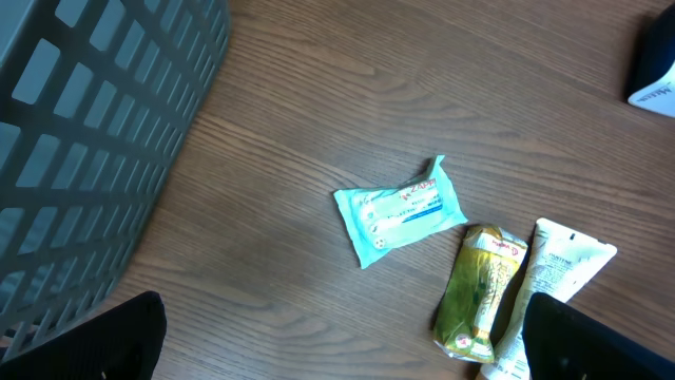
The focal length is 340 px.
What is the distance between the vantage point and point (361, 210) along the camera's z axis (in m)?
0.352

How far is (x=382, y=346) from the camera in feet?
1.223

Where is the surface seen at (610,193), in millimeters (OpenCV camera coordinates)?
(325, 3, 407)

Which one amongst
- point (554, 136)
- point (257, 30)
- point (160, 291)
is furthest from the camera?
point (554, 136)

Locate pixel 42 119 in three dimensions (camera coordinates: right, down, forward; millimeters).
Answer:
(-133, -32, 152)

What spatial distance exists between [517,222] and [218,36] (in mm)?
374

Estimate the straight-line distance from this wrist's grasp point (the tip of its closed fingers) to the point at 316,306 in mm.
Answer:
289

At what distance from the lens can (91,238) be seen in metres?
0.241

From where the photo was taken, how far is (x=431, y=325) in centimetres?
37.9

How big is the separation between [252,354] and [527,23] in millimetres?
493

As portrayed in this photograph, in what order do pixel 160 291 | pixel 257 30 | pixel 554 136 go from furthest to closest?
pixel 554 136
pixel 257 30
pixel 160 291

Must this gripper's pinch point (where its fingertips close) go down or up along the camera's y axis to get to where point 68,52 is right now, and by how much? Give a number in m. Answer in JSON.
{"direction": "up", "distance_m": 0.095}

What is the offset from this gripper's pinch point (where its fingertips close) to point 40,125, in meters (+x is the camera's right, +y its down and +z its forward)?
(-0.133, -0.063, 0.056)

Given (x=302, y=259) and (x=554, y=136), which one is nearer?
(x=302, y=259)

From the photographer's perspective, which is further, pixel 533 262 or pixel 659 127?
pixel 659 127

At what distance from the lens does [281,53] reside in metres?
0.378

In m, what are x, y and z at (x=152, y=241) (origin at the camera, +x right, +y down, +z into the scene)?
(-0.195, 0.052, 0.356)

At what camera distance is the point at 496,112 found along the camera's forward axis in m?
0.398

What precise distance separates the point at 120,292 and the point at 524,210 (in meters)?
0.451

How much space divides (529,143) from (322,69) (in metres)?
0.256

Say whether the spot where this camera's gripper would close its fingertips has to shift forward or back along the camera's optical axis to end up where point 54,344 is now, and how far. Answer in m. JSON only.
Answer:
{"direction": "back", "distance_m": 0.030}

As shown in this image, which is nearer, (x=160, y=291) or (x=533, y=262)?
(x=160, y=291)

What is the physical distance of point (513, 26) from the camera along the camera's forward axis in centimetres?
40.6

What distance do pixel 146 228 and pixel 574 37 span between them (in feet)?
1.774

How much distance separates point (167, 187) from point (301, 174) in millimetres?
141

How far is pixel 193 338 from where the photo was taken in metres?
0.355

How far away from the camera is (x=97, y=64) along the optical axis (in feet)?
0.560
